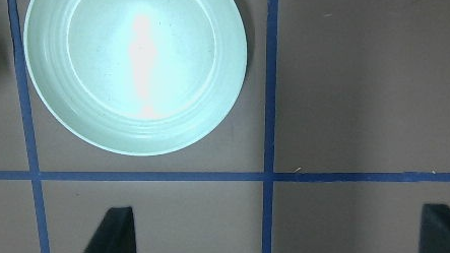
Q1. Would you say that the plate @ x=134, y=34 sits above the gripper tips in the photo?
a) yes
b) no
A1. a) yes

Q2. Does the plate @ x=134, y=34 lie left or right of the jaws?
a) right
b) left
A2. b) left

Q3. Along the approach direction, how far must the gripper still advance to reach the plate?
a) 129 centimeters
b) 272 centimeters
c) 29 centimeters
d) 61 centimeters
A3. c) 29 centimeters

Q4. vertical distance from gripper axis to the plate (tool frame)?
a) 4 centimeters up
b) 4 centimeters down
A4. a) 4 centimeters up

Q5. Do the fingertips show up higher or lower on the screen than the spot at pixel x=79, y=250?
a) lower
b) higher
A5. b) higher

